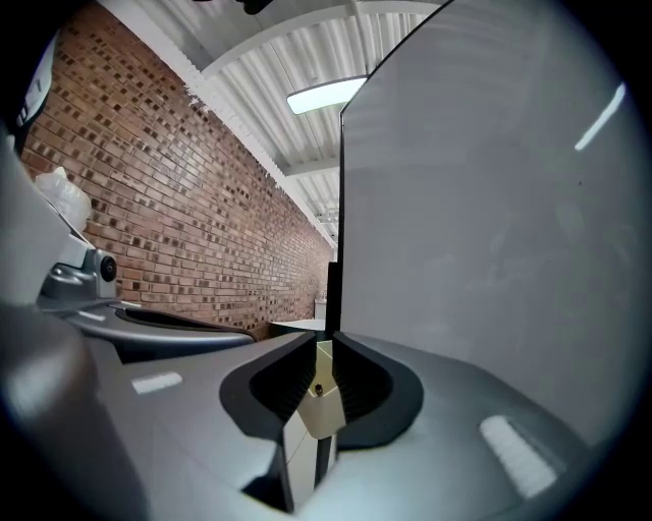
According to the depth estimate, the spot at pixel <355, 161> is 0.34 meters from the camera.
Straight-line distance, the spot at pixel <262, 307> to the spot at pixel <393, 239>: 1.83 meters.
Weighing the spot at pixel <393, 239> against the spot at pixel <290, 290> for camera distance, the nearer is the spot at pixel <393, 239>.
